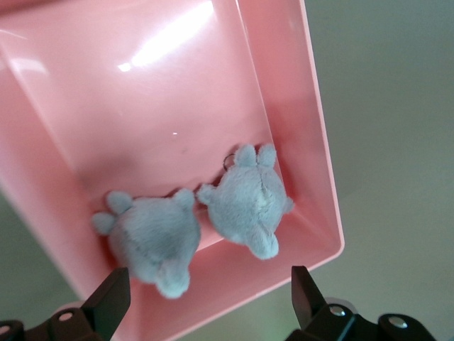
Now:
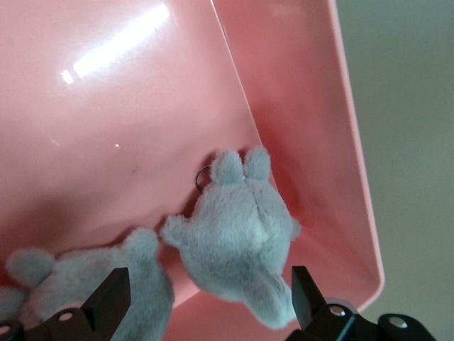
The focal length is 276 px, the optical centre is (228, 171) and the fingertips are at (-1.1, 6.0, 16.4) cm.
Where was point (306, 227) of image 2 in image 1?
[298, 206]
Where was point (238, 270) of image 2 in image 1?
[244, 221]
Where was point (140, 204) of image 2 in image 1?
[185, 174]
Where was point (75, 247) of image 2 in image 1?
[143, 195]
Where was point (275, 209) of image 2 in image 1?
[274, 187]
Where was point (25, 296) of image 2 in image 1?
[115, 218]
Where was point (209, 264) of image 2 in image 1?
[226, 216]
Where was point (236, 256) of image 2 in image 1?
[244, 212]
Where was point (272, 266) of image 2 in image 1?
[267, 222]
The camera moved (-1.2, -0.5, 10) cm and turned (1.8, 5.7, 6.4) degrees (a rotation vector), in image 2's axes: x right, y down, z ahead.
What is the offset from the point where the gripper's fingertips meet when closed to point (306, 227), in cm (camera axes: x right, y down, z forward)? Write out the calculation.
In image 1: (298, 206)
Lens distortion: small
Without the rotation = (298, 206) rotated by (-1.8, -5.7, -6.4) degrees = (274, 208)
Parallax in x = 274 - 306 = -32 px
Pixels from centre = 274 - 228 = 46 px
Depth = (focal length * move right - pixels from centre * move ahead) / parallax = (276 * (-1.2) - 46 * 10) / (-32) = (-331.2 - 460) / (-32) = -791.2 / (-32) = 24.7 cm
Right of the camera = (x - centre x) * depth / focal length = (306 - 228) * 24.7 / 276 = 7.0 cm
Down from the camera = (y - centre y) * depth / focal length = (227 - 171) * 24.7 / 276 = 5.0 cm
Offset = (right, down, depth) - fingertips = (7.0, 5.0, 24.7) - (-1.1, 6.0, 16.4) = (8.1, -1.0, 8.3) cm
Between the fingers? no
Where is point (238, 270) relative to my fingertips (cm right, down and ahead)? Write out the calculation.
In image 1: (244, 221)
Lens distortion: small
Without the rotation = (244, 221) rotated by (-1.8, -5.7, -6.4) degrees = (223, 229)
Parallax in y = 229 - 270 = -41 px
Pixels from centre = 229 - 171 = 58 px
Depth = (focal length * move down - pixels from centre * move ahead) / parallax = (276 * (-0.5) - 58 * 10) / (-41) = (-138 - 580) / (-41) = -718 / (-41) = 17.5 cm
Right of the camera = (x - centre x) * depth / focal length = (238 - 228) * 17.5 / 276 = 0.6 cm
Down from the camera = (y - centre y) * depth / focal length = (270 - 171) * 17.5 / 276 = 6.3 cm
Offset = (right, down, depth) - fingertips = (0.6, 6.3, 17.5) - (-1.1, 6.0, 16.4) = (1.7, 0.3, 1.1) cm
Between the fingers? maybe
